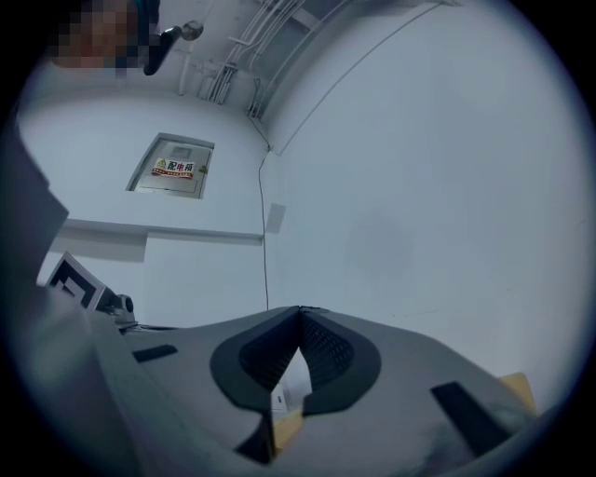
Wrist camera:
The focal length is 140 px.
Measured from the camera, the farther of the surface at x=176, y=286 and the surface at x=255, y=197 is the surface at x=255, y=197.
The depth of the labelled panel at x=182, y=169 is 696 millimeters.
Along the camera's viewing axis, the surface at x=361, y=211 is 463 millimeters out.
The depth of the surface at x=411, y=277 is 321 millimeters.
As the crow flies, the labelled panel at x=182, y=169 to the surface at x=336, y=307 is 1165 millimeters.
